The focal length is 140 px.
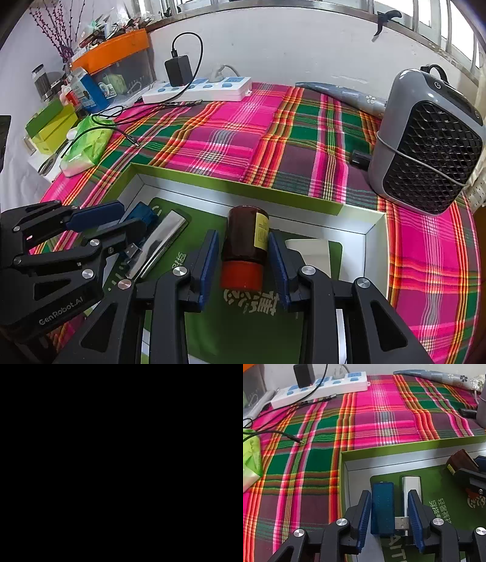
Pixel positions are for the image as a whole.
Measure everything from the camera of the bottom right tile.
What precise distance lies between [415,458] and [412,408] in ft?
0.412

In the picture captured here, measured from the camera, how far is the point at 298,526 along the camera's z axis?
14.0 cm

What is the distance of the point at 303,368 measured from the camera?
26.0cm

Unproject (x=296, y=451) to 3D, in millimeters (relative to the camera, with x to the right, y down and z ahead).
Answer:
(-108, -17, 207)

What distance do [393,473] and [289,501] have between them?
0.437 ft

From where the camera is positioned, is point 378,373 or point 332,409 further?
point 378,373

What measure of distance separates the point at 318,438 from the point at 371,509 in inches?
5.52

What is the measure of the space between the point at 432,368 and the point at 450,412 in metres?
0.359

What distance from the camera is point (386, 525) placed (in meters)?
0.118

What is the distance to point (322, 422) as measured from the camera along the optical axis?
23.7cm

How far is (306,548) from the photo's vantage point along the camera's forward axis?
65mm

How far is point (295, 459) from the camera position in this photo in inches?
7.75

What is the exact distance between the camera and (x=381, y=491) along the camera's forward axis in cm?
13.7

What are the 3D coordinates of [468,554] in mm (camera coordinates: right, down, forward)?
(56, 54, 54)

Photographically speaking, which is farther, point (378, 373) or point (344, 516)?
point (378, 373)

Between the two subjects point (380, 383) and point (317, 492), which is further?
point (380, 383)

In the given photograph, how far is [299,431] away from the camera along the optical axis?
234 millimetres
